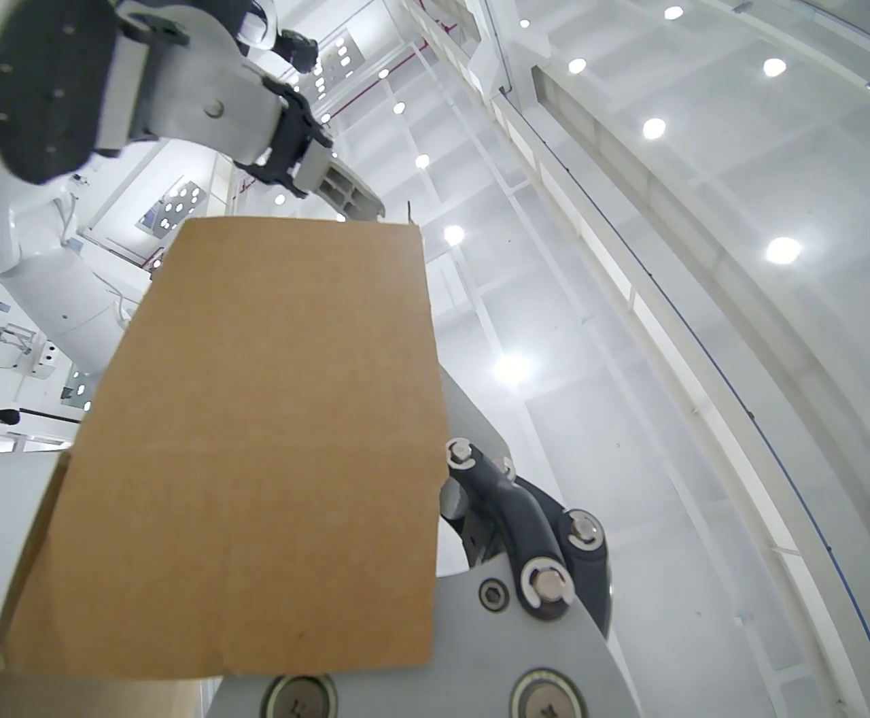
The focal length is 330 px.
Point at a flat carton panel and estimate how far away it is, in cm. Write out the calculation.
Location: (273, 442)
Endpoints: (75, 441), (444, 460)
Span in pixels = √((444 − 75)² + (460 − 441)²) = 369 px
Real span ≈ 7.0 cm
Depth = focal length × real span / span in pixels = 330 × 7.0 / 369 = 6.3 cm
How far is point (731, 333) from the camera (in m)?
3.85
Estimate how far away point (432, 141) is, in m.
6.90
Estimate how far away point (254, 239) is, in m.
0.10
